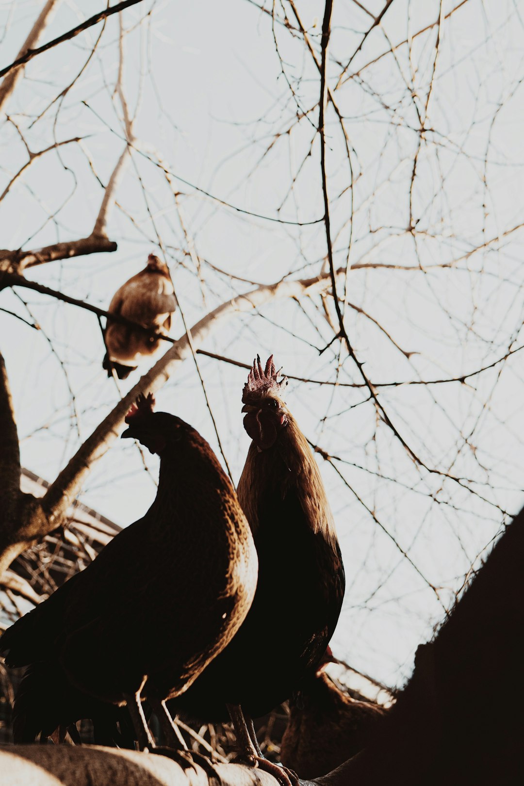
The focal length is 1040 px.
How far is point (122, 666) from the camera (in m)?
1.605
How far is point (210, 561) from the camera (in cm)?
162.0
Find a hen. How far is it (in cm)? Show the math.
Position in the image: (141, 310)
Edge pixels: (116, 373), (162, 262)
Span in pixels = sqrt((162 - 116)**2 + (373 - 262)**2) = 120 px
Real span ~ 32.0 cm
Distance from the camera = focal length * real span / span in pixels = 1040 * 32.0 / 120 = 277.3 cm
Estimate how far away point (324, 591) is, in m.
1.863
